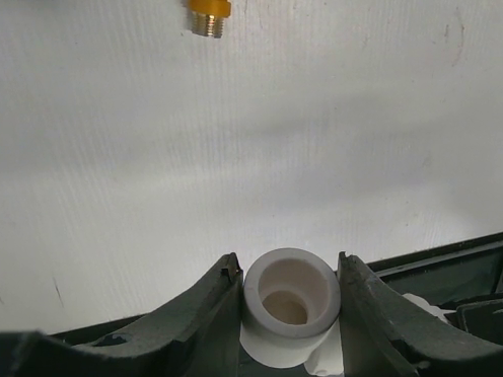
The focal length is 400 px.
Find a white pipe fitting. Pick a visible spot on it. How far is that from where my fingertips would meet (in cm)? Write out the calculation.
Where the fingertips would meet: at (293, 262), depth: about 14.9 cm
White pipe fitting: at (290, 307), depth: about 14.4 cm
Forward = object depth - fingertip depth = 14.4 - 14.9 = -0.5 cm
Right of the fingertips: about -0.1 cm
Down from the fingertips: about 1.6 cm
Distance = sqrt(forward^2 + right^2 + down^2) = sqrt((-0.5)^2 + (-0.1)^2 + 1.6^2) = 1.7 cm
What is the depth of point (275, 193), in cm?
35.5
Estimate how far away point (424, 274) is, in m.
0.482
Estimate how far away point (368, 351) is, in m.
0.086
